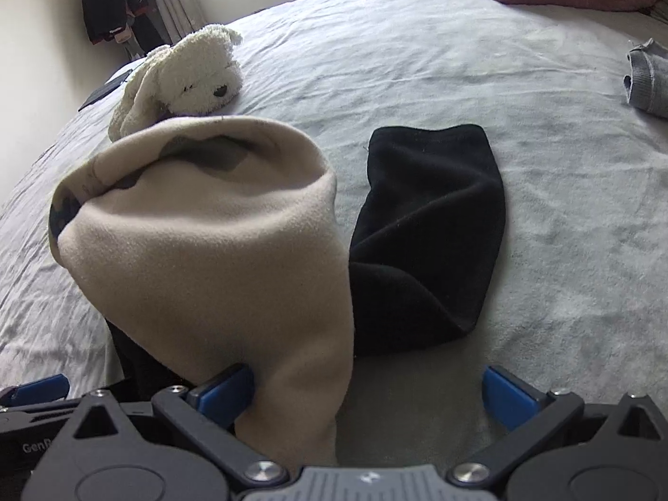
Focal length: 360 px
Looking at this image, is the black garment located at 427,234 too wide for a gripper whose fingers open to 60 mm? (Y/N)
Answer:
Y
Direction check: does moving the black garment located at 427,234 to the cream fleece garment located at 211,262 mean going left or right in the image?
Answer:
left
In camera depth, does carrying the black garment located at 427,234 to the cream fleece garment located at 211,262 take it farther from the lens or closer to the lens?
Answer:
closer
